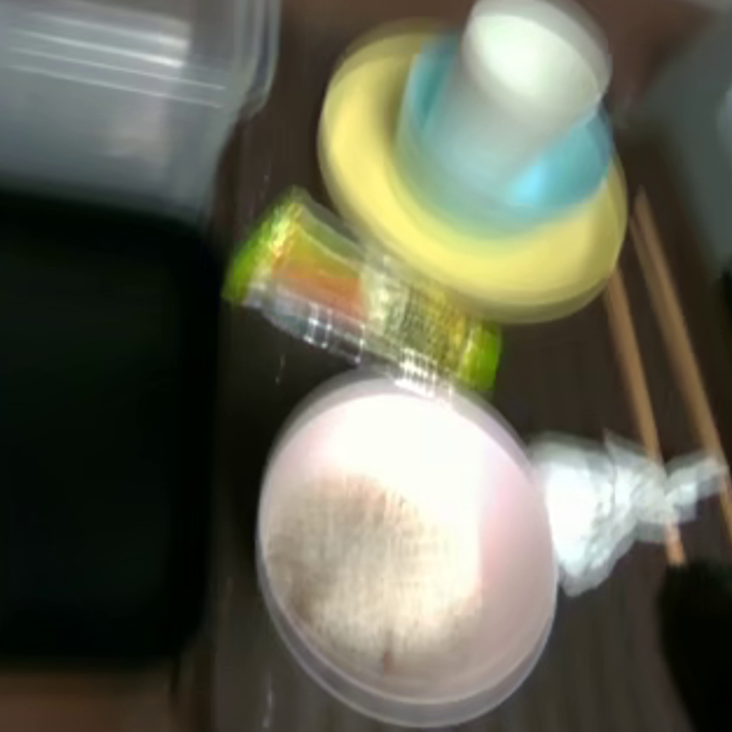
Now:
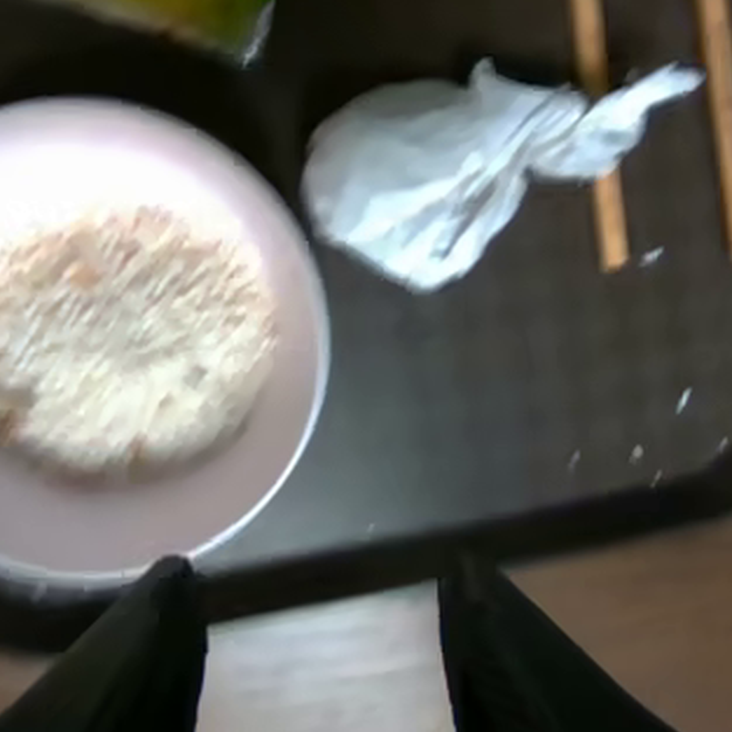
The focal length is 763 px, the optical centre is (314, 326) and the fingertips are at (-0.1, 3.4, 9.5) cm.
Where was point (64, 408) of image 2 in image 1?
[346, 598]
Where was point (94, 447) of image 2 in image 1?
[359, 632]
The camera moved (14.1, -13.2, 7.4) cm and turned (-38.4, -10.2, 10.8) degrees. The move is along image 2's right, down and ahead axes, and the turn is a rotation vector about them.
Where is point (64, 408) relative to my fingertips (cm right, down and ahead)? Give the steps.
In image 1: (346, 598)
Lens distortion: small
Without the rotation = (346, 598) rotated by (38.4, 10.2, -10.8) degrees = (490, 43)
Shift in x = 490 - 64 = 426 px
Pixels from centre = 490 - 314 = 176 px
Depth = (focal length * move right - pixels from centre * move ahead) / shift = (763 * 14.1 - 176 * 7.4) / 426 = (10758.3 - 1302.4) / 426 = 9455.9 / 426 = 22.2 cm
Right of the camera = (x - centre x) * depth / focal length = (64 - 314) * 22.2 / 763 = -7.3 cm
Down from the camera = (y - centre y) * depth / focal length = (408 - 326) * 22.2 / 763 = 2.4 cm
Offset = (right, down, depth) - fingertips = (-7.3, 2.4, 22.2) - (-0.1, 3.4, 9.5) = (-7.2, -1.0, 12.7) cm
Between the fingers? no
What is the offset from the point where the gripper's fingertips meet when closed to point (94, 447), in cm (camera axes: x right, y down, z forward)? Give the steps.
In image 1: (359, 632)
Lens distortion: small
Without the rotation = (359, 632) rotated by (38.4, 10.2, -10.8) degrees = (507, 74)
Shift in x = 507 - 94 = 413 px
Pixels from centre = 507 - 314 = 193 px
Depth = (focal length * move right - pixels from centre * move ahead) / shift = (763 * 14.1 - 193 * 7.4) / 413 = (10758.3 - 1428.2) / 413 = 9330.1 / 413 = 22.6 cm
Right of the camera = (x - centre x) * depth / focal length = (94 - 314) * 22.6 / 763 = -6.5 cm
Down from the camera = (y - centre y) * depth / focal length = (447 - 326) * 22.6 / 763 = 3.6 cm
Offset = (right, down, depth) - fingertips = (-6.5, 3.6, 22.6) - (-0.1, 3.4, 9.5) = (-6.4, 0.2, 13.1) cm
Between the fingers? no
